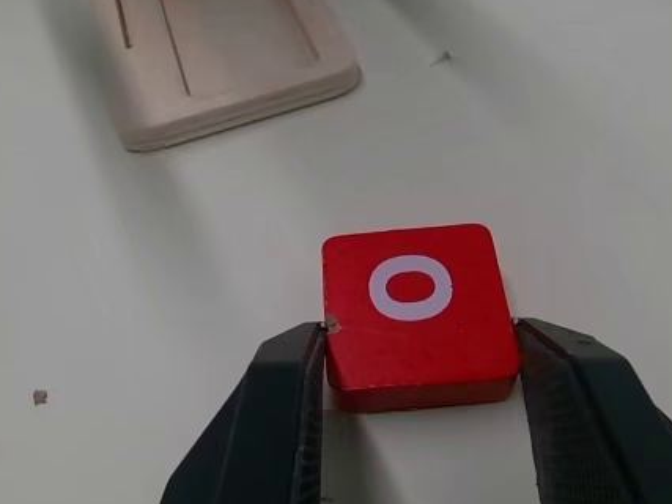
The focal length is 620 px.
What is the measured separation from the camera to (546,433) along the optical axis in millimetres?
83

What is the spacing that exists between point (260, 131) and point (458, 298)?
2.96 inches

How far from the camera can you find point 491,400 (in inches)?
4.00

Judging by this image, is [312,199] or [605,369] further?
[312,199]

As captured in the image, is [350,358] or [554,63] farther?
[554,63]

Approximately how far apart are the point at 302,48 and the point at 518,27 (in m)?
0.06

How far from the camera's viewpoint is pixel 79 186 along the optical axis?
148 millimetres

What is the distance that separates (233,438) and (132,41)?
5.06 inches

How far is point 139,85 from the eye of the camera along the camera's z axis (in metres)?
0.15

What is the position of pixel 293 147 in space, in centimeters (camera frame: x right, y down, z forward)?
(-1.0, -2.5, 14.9)

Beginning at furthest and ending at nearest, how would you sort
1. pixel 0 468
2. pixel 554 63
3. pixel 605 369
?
1. pixel 554 63
2. pixel 0 468
3. pixel 605 369

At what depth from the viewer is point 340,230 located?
132 millimetres

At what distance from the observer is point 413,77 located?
160 millimetres

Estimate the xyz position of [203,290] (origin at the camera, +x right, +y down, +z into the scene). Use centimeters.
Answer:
(-2.7, 0.8, 12.7)

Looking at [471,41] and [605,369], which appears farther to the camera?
[471,41]

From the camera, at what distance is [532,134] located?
5.69 inches

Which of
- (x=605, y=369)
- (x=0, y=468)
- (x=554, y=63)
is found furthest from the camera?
(x=554, y=63)

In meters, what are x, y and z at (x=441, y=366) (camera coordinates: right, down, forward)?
(0.016, 0.017, 0.093)

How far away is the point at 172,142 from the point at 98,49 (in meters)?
0.05

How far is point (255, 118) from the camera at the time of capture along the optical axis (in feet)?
0.50

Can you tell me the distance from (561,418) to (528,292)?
46 mm

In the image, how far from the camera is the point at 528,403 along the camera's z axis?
0.09m

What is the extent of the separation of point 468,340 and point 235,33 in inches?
4.31
